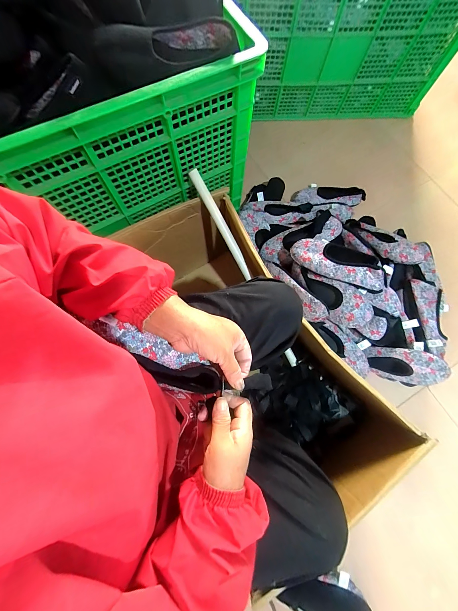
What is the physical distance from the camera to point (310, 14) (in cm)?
78.2

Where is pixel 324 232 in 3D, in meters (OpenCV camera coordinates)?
(0.289, -0.222, 0.756)

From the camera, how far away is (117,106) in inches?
15.59

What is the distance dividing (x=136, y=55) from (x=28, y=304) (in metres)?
0.476

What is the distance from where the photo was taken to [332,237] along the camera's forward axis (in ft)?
2.522

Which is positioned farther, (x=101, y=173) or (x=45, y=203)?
(x=101, y=173)

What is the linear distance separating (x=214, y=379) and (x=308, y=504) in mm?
273

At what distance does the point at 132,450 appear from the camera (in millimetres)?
221

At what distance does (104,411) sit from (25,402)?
55 millimetres

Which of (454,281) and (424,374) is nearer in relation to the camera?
(424,374)

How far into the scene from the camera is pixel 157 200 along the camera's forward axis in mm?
634

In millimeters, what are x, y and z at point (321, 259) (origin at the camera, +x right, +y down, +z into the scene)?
(252, -125, 680)

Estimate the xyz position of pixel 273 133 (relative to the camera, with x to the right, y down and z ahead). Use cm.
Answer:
(20.2, -77.9, 112.9)

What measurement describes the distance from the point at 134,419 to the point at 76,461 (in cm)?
6.4

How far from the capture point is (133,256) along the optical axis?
0.334 m

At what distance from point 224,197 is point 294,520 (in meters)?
0.667

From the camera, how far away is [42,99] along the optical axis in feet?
1.361

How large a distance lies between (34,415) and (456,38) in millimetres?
1575

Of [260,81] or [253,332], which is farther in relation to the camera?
[260,81]

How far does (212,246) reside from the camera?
32.73 inches

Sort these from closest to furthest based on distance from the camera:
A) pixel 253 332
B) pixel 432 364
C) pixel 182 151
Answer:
pixel 253 332 → pixel 182 151 → pixel 432 364

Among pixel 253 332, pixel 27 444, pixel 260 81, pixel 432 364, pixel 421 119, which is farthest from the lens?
pixel 421 119

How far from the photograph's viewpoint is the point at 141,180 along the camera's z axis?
56.0 centimetres
